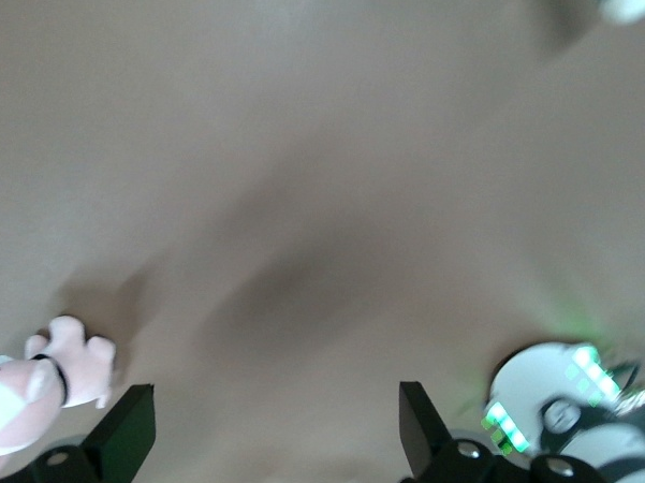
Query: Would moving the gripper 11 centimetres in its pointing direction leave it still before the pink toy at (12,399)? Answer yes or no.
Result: yes
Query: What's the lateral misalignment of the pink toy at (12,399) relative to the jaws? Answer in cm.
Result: left by 30.0 centimetres
